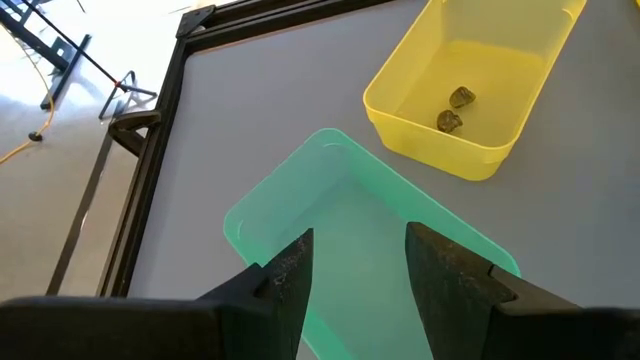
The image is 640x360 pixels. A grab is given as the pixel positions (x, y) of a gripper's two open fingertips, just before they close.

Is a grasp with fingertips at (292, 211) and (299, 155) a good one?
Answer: No

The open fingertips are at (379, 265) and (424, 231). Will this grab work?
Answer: No

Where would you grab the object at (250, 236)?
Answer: [[373, 201], [404, 171]]

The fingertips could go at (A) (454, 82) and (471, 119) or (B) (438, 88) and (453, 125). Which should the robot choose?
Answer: A

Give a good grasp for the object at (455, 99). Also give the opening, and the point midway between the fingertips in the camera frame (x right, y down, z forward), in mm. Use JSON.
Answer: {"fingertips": [[451, 83], [473, 118]], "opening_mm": 51, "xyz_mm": [140, -84, 325]}

